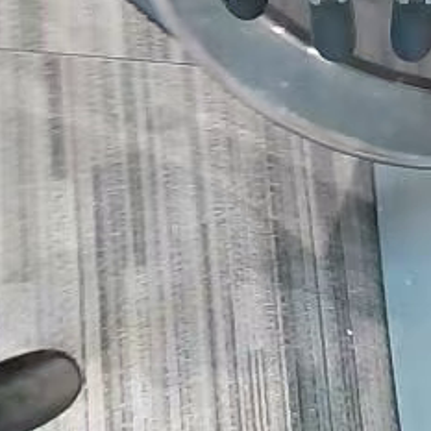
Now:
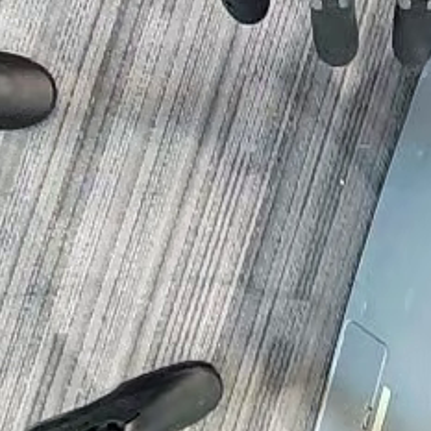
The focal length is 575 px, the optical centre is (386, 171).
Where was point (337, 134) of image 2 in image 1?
[328, 292]
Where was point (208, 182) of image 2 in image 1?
[234, 395]
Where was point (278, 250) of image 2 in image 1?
[320, 424]
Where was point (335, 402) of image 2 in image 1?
out of view
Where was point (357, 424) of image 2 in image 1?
out of view
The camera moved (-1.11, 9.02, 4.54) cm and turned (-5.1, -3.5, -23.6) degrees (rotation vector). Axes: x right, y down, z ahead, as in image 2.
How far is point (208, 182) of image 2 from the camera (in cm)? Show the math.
Same point in image 1: (234, 395)
Lens distortion: small
Corrected for the turn = (234, 395) rotated by (5.1, 3.5, 23.6) degrees = (210, 268)
Parallax in y = 268 - 182 = 86 px
Pixels from centre = 268 - 171 = 97 px
Depth = (focal length * move down - pixels from centre * move ahead) / parallax = (575 * 9.02 - 97 * 4.54) / 86 = (5186.5 - 440.38) / 86 = 4746.12 / 86 = 55.2 cm
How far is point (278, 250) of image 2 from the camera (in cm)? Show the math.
Same point in image 1: (320, 424)
Lens distortion: small
Corrected for the turn = (320, 424) rotated by (5.1, 3.5, 23.6) degrees = (274, 326)
Parallax in y = 326 - 250 = 76 px
Pixels from centre = 326 - 171 = 155 px
Depth = (focal length * move down - pixels from centre * move ahead) / parallax = (575 * 9.02 - 155 * 4.54) / 76 = (5186.5 - 703.7) / 76 = 4482.8 / 76 = 59.0 cm
